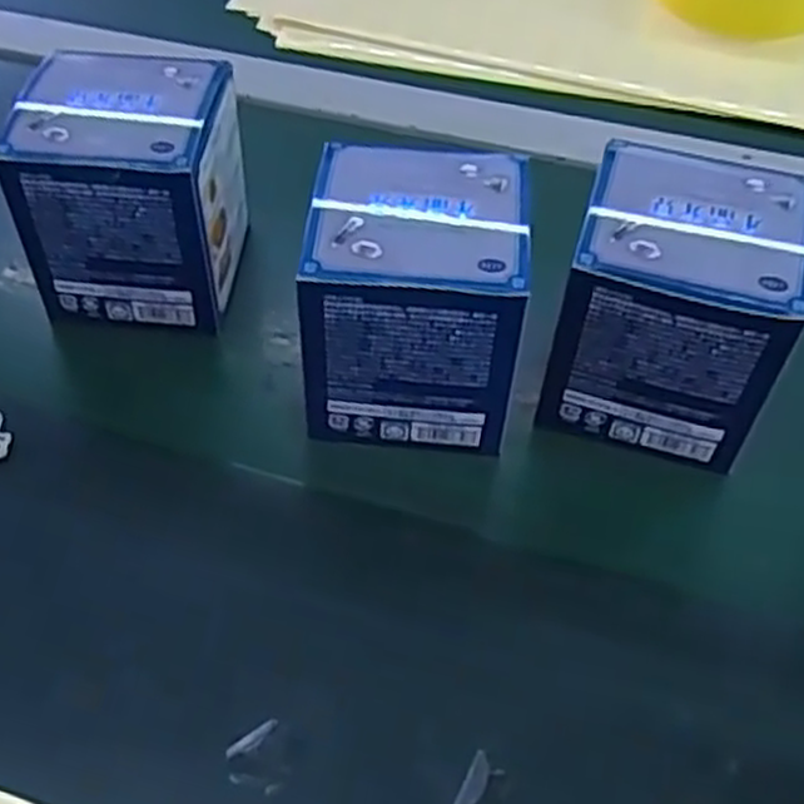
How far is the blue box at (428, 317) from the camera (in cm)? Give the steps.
Edge pixels: (416, 149), (418, 447)
Actual size ≈ 12.0 cm
Size in pixels = √((418 − 416)² + (447 − 149)²) = 298 px
Focal length ≈ 940 px
Depth = focal length × actual size ÷ size in pixels = 940 × 12.0 ÷ 298 = 37.9 cm
